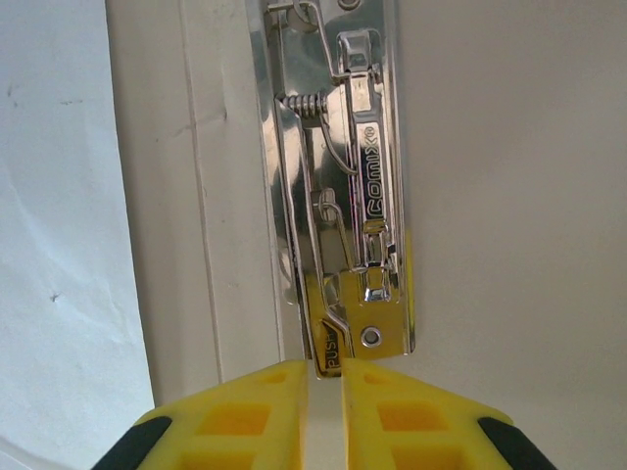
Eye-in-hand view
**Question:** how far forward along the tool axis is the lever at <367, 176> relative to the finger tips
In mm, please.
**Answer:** Measured along the approach axis, the fingertips are short of the lever at <367, 176> by 27 millimetres.

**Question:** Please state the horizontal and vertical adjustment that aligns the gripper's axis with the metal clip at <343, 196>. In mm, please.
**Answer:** The sideways and vertical offset from the gripper's axis to the metal clip at <343, 196> is 5 millimetres right and 38 millimetres up.

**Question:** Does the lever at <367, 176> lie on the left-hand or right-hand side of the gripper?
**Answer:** Aligning the TCP with the lever at <367, 176> requires a shift to the right.

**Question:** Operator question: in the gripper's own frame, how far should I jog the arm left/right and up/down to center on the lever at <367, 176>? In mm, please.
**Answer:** The in-plane displacement from the gripper axis to the lever at <367, 176> amounts to 11 millimetres right and 43 millimetres up.

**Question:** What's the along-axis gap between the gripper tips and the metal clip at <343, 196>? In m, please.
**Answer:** The fingertips would come level with the metal clip at <343, 196> after a forward move of 0.025 metres.

